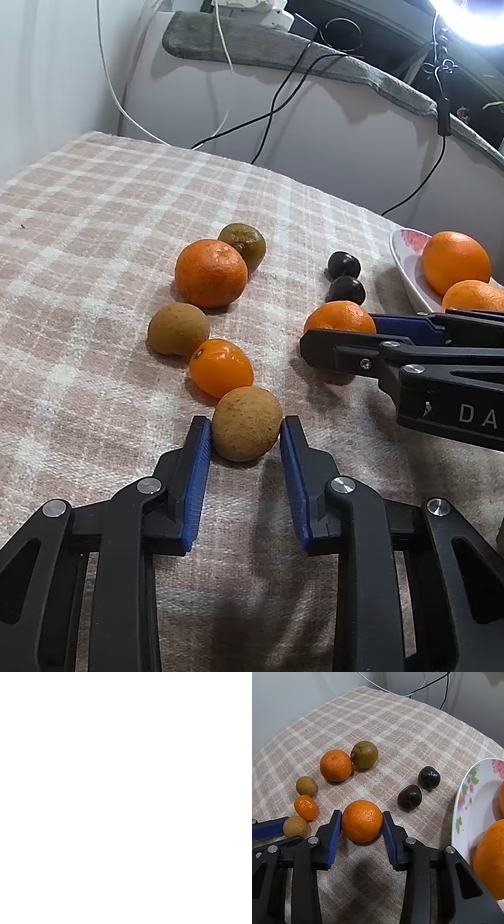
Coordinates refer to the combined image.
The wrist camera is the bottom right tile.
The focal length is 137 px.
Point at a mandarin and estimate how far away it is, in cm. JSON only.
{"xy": [362, 820], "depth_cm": 10.0}
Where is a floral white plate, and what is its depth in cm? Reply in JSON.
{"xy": [467, 790], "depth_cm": 10.1}
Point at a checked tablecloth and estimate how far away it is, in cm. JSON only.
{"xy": [381, 724], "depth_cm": 21.6}
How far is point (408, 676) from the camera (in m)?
0.335
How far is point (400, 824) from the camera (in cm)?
12.5
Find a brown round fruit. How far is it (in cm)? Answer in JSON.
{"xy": [295, 826], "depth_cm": 11.5}
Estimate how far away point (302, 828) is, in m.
0.117
